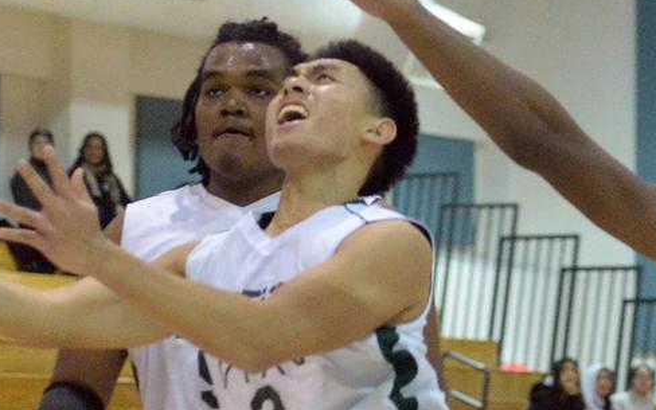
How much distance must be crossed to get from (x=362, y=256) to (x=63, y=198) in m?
0.61

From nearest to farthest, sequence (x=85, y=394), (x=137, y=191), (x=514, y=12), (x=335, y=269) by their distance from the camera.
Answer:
1. (x=335, y=269)
2. (x=85, y=394)
3. (x=137, y=191)
4. (x=514, y=12)

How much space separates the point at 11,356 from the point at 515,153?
9.31 metres

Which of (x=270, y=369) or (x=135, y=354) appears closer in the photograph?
(x=270, y=369)

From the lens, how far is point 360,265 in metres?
2.97

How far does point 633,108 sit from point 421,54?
568 inches

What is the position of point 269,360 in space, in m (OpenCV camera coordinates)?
(-0.10, 0.26, 2.78)

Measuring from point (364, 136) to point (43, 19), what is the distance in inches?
474

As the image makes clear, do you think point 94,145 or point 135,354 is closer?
point 135,354

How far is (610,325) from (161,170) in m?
4.87

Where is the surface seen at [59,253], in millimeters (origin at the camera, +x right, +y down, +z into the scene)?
(-420, 76, 2606)

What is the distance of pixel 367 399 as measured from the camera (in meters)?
3.09

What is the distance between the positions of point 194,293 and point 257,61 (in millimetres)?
1448

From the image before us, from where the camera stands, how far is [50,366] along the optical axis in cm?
1213

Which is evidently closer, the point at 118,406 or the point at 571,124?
the point at 571,124

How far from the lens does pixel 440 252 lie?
16999 millimetres

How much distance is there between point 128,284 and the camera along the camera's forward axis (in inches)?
103

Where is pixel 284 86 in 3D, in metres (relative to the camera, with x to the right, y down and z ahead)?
(-0.09, -0.24, 3.37)

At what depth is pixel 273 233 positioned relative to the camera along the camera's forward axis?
331 cm

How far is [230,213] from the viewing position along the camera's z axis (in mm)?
3984

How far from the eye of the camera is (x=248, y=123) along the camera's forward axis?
398cm

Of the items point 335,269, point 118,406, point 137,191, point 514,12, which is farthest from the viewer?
point 514,12

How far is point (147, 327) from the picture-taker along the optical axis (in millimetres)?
3132
